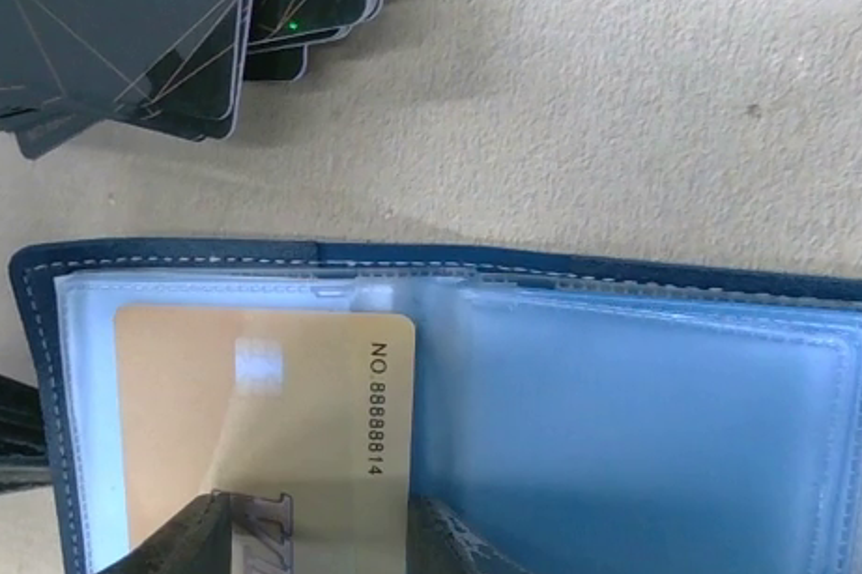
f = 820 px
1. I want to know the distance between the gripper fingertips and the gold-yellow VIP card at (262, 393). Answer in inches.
1.0 inches
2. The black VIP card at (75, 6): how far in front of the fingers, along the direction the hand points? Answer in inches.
2.2 inches
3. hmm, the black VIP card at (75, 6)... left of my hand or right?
left
